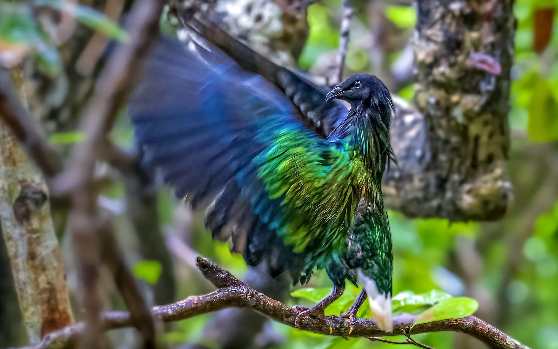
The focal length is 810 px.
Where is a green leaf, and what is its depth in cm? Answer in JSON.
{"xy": [448, 310], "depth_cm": 88.0}
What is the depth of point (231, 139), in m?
0.94
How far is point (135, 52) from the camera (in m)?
0.79
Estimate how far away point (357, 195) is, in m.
0.92
